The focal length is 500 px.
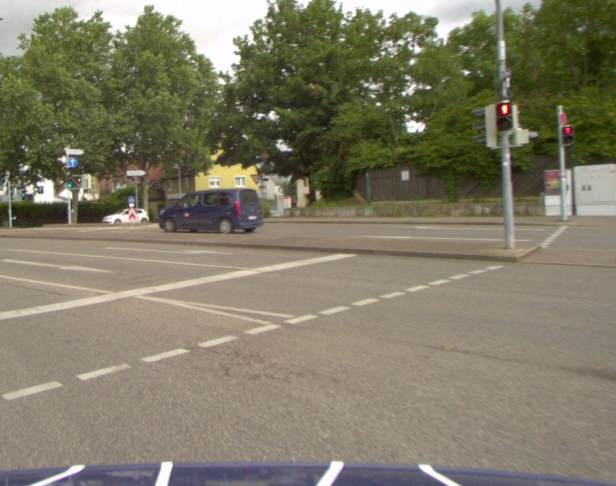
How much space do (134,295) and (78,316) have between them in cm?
149

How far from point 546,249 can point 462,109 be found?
12.7m

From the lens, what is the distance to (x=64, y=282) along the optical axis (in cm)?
1006

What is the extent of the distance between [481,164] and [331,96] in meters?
9.03

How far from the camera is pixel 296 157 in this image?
3656 cm

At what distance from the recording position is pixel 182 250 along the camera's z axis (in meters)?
15.1

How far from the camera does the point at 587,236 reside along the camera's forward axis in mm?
17110

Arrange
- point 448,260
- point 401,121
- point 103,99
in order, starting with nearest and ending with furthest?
point 448,260 < point 401,121 < point 103,99

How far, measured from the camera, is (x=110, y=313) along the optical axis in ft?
24.2

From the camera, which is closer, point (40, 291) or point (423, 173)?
point (40, 291)

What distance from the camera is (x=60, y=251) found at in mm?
15351

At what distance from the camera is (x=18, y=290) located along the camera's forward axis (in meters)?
9.25

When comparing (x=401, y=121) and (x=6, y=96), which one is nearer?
(x=401, y=121)

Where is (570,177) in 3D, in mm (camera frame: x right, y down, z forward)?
(9013, -2484, 21657)

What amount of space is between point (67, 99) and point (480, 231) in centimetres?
3487

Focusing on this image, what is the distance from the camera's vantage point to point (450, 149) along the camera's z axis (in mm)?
24086

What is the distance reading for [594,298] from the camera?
28.9ft

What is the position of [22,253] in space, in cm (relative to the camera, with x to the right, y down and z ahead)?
(-954, 41, 1508)

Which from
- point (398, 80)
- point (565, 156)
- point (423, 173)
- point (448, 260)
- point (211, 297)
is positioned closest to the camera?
point (211, 297)

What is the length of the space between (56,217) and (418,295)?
53.6 metres

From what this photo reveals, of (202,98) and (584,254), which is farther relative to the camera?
(202,98)

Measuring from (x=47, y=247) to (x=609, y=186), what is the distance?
2010 cm

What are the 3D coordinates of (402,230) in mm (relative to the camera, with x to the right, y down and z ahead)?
(3129, -501, 20351)
